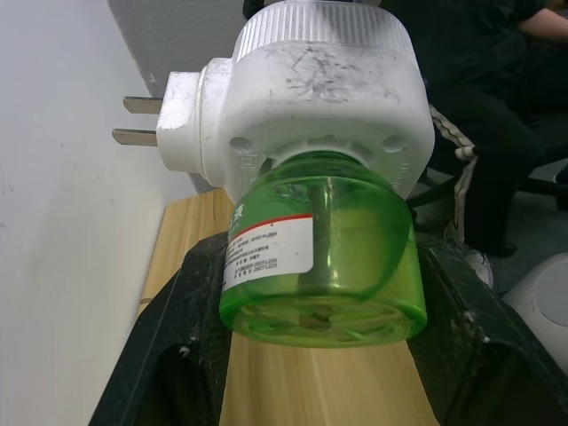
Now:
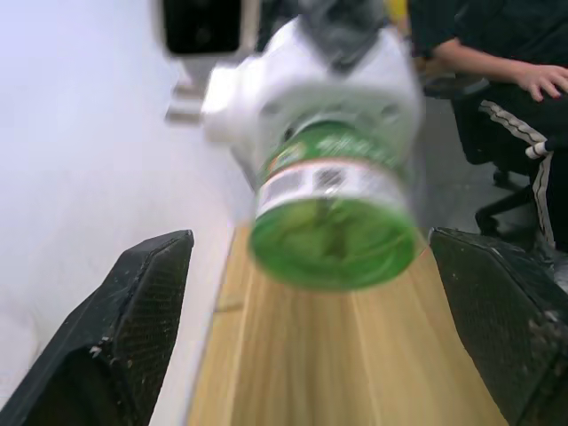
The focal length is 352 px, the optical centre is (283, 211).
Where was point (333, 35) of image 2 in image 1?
moved
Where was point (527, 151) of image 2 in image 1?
[456, 152]
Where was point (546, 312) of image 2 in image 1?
on the gripper
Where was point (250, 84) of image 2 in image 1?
moved
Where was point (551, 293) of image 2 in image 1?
on the gripper
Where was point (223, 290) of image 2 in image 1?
[150, 276]
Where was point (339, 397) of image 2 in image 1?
[287, 405]
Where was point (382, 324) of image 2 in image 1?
hidden
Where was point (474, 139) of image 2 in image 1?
hidden
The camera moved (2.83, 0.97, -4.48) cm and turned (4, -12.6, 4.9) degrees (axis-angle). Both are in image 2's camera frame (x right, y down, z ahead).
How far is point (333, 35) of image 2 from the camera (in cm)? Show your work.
Match in image 1: it moved, so can't triangulate
Depth by eye ≈ 10.4 cm
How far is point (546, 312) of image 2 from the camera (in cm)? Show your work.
Match in image 1: it moves with the camera, so can't triangulate
Depth by eye ≈ 5.9 cm
